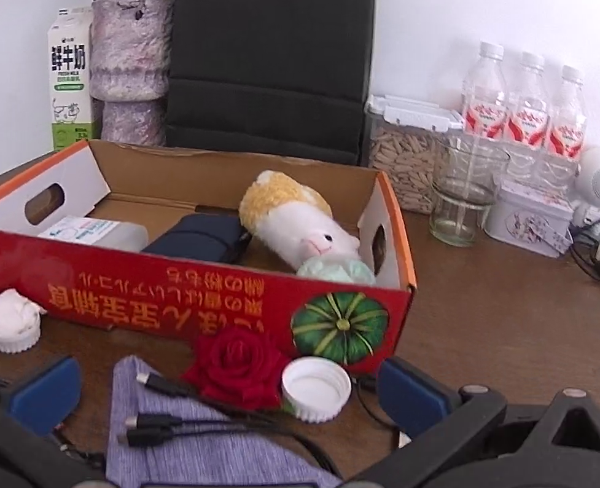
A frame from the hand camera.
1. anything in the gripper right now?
No, the jaws are open and not holding anything.
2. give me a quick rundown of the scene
A brown table has an open red cardboard box on it with a plush toy, a dark folded item and a pale container inside. In front are a red rose, a white round lid, black cables and a purple cloth between the gripper jaws. Behind are a milk carton, a dark chair back, a clear tub, a glass and three clear bottles with red and white labels.
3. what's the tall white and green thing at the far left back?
It's a carton of fresh milk.
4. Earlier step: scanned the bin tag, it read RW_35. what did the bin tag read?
RW_35
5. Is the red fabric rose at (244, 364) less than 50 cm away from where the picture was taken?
yes
